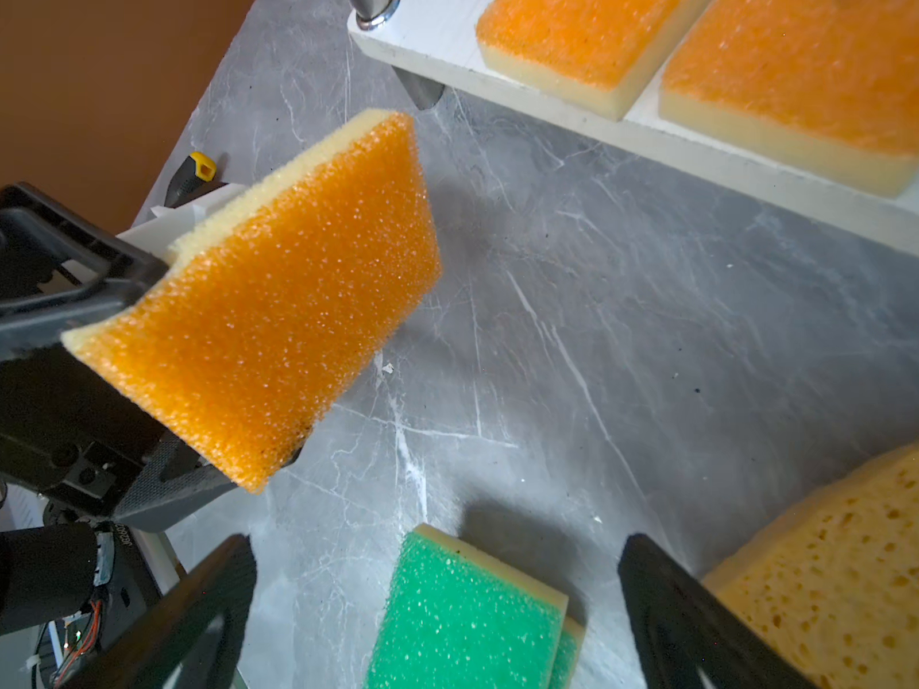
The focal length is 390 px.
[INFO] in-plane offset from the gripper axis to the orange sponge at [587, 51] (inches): 2.1 right / 4.3 up
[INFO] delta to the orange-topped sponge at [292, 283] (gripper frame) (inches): 1.6 left / 1.9 up / 1.8 forward
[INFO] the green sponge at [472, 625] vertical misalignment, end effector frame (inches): 2.8 down
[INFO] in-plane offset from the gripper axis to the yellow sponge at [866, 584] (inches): 4.9 right / 1.0 down
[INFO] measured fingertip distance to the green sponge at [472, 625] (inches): 3.0
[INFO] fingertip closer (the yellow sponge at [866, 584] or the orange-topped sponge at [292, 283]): orange-topped sponge
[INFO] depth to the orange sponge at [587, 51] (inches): 5.3
